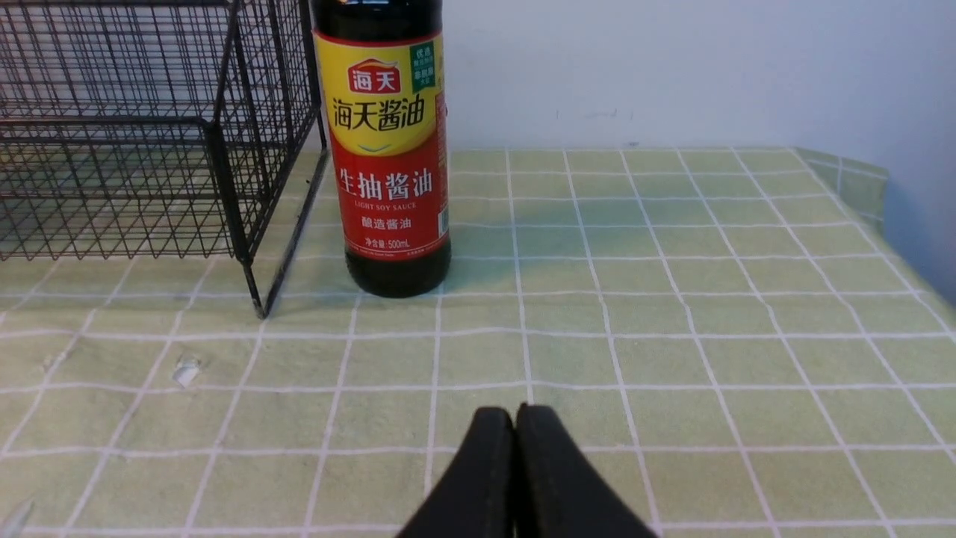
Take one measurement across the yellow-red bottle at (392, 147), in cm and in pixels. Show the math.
Physical size ≈ 5.7 cm
Endpoints: (332, 150), (445, 145)
Size in the image = sqrt((445 - 332)^2 + (150 - 145)^2) = 113 px
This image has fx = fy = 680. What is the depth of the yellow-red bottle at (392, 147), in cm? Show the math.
Distance = focal length * physical size / size in the image = 680 * 5.7 / 113 = 34.3 cm
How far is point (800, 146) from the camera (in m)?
0.594
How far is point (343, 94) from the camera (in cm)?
31.6
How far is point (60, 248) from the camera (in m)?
0.451
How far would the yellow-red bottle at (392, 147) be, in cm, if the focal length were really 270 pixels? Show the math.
Distance = focal length * physical size / size in the image = 270 * 5.7 / 113 = 13.6 cm
